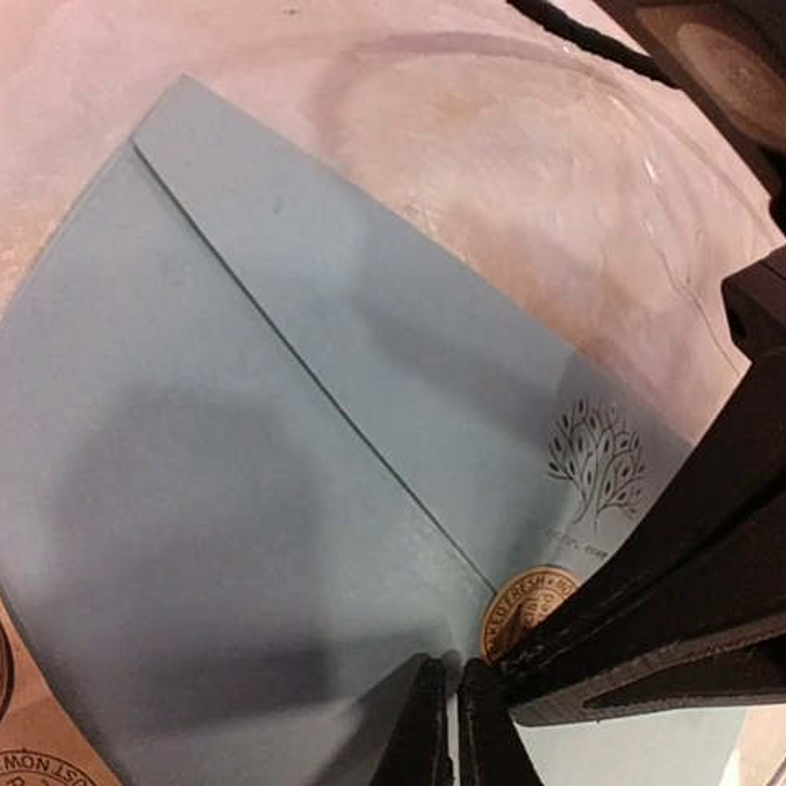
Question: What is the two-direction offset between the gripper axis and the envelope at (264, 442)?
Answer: You'd move 2.9 cm to the left and 4.2 cm up.

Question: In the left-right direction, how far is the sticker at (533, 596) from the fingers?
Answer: Best guess: 1.6 cm to the right.

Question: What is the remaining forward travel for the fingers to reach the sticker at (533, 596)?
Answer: That'd be 1.9 cm.

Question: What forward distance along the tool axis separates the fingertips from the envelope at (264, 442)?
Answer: 1.2 cm.

